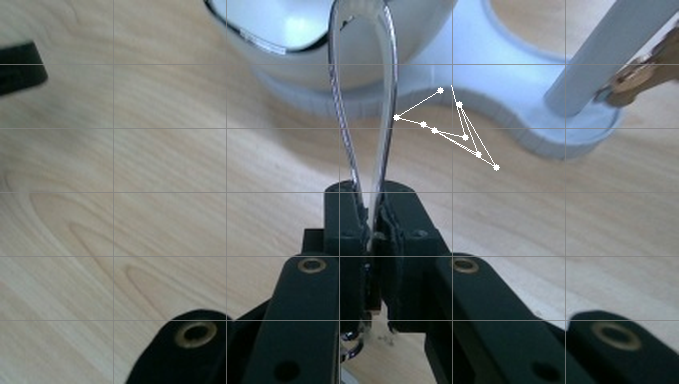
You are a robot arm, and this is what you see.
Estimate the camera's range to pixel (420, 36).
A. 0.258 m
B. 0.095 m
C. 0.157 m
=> C. 0.157 m
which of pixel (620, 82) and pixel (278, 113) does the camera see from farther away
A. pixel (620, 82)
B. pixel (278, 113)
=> B. pixel (278, 113)
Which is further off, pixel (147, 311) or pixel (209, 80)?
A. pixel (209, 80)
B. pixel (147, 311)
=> A. pixel (209, 80)
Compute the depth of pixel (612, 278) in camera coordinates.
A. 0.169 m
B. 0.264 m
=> A. 0.169 m
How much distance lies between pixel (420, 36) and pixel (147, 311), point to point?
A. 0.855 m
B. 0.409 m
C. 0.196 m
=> C. 0.196 m
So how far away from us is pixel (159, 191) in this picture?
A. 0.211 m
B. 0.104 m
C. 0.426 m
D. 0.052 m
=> A. 0.211 m
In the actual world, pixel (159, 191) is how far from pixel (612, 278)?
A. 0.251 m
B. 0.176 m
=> A. 0.251 m
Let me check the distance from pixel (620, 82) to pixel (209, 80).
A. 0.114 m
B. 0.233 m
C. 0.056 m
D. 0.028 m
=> B. 0.233 m
